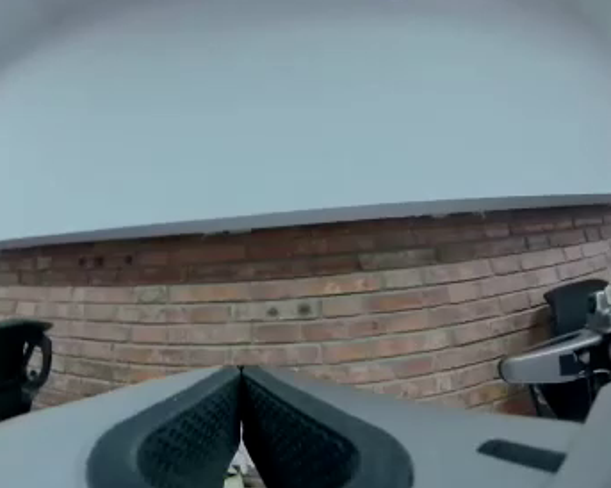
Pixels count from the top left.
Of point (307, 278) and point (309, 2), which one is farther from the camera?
point (309, 2)

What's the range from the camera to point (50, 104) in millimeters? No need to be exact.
753

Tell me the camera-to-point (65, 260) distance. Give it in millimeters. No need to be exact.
706

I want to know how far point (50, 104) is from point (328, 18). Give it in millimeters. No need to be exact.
1274

